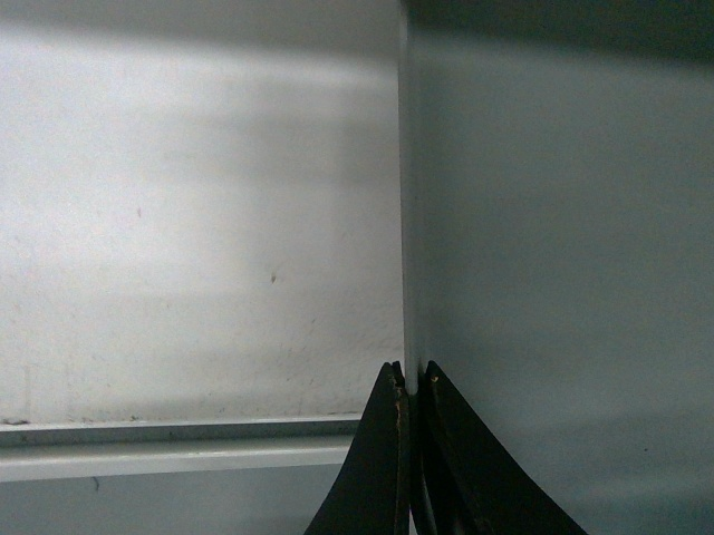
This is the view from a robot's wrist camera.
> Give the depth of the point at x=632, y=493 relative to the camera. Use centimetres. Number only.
11.3
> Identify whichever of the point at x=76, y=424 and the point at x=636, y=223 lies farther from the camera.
point at x=76, y=424
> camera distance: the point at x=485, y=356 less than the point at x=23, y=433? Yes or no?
yes
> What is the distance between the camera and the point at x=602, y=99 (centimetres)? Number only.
13.6
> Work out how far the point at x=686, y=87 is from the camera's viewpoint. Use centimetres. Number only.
14.2
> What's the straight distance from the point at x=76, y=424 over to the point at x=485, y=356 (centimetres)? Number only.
13.8
